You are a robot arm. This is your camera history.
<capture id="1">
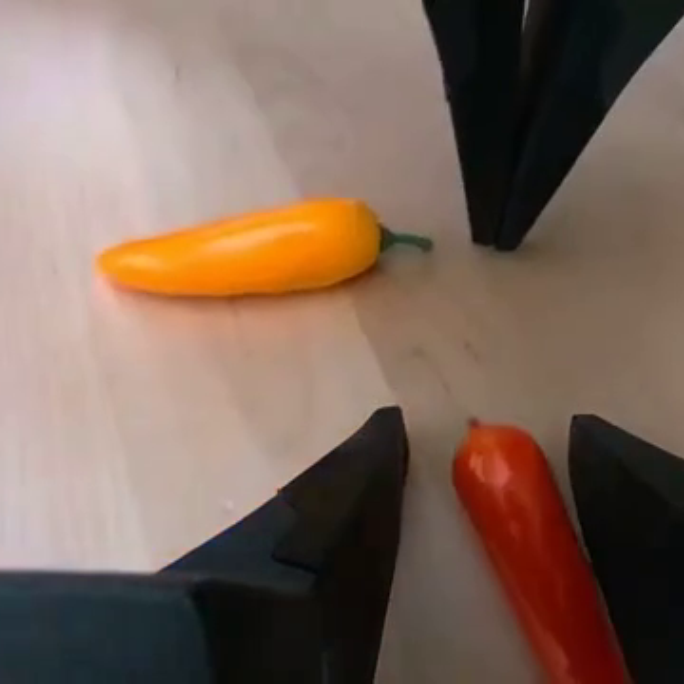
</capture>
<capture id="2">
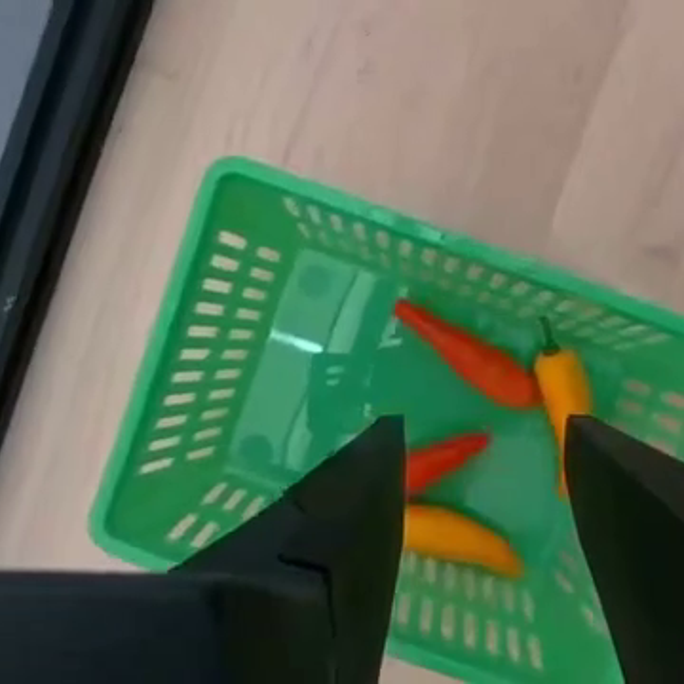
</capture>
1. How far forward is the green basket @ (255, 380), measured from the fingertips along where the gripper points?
That'd be 10.4 cm.
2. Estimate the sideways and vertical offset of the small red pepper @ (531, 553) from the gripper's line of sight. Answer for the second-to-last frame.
Slide 0.6 cm right and 0.7 cm down.
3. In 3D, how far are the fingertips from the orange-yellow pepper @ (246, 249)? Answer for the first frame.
About 5.8 cm from the orange-yellow pepper @ (246, 249).
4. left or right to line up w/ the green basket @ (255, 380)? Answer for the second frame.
My answer: left.
